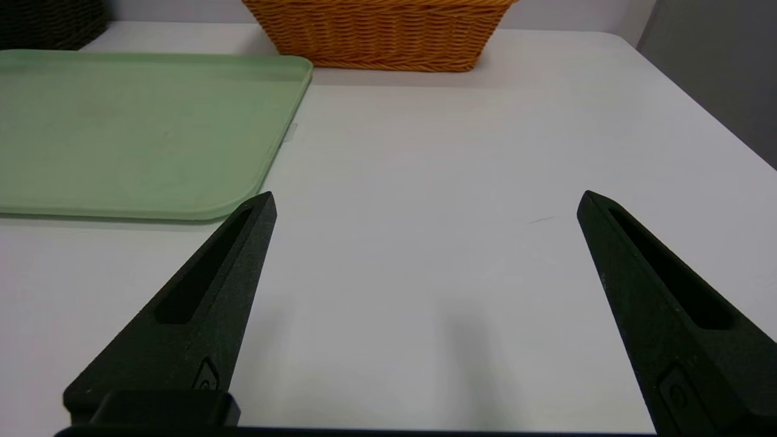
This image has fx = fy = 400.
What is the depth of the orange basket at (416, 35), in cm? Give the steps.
Real size ≈ 23.8 cm
Opposite edges: (268, 35), (490, 35)
Size in pixels = 490 - 268 = 222 px
Depth = focal length × real size / size in pixels = 400 × 23.8 / 222 = 42.9 cm
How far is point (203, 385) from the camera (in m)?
0.072
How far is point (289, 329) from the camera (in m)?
0.205
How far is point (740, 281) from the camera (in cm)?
23.0
